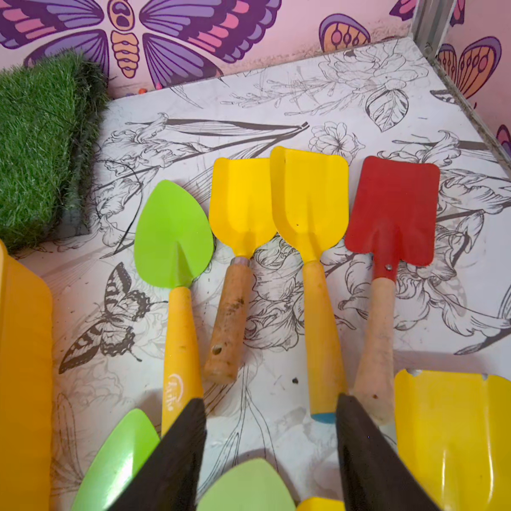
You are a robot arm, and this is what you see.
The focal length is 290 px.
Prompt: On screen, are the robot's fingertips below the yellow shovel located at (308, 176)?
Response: yes

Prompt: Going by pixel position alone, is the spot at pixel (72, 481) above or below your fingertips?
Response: below

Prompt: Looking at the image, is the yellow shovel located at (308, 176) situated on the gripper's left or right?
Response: right

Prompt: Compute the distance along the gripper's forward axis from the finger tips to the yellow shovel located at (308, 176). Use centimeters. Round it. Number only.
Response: 20

